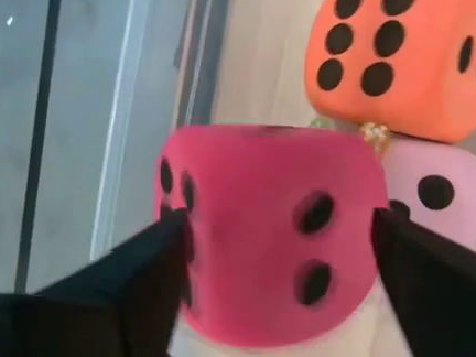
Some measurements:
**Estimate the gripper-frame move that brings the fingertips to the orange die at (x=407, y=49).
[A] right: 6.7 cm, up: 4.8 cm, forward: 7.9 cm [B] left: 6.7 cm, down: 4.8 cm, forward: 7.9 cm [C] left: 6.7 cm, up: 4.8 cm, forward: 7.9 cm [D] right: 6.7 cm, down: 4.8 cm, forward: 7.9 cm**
[A] right: 6.7 cm, up: 4.8 cm, forward: 7.9 cm

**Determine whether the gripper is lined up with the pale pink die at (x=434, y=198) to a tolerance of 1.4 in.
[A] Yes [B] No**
[B] No

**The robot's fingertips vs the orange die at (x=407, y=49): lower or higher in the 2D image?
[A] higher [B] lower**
[B] lower

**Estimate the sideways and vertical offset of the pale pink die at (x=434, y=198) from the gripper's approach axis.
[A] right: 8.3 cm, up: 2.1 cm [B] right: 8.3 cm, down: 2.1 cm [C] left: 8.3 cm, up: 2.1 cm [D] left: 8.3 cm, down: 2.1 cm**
[B] right: 8.3 cm, down: 2.1 cm

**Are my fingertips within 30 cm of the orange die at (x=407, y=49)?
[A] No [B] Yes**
[B] Yes

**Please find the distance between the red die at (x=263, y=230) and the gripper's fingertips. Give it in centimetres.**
0.8 cm.

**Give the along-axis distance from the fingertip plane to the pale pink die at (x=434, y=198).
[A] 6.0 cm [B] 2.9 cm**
[A] 6.0 cm

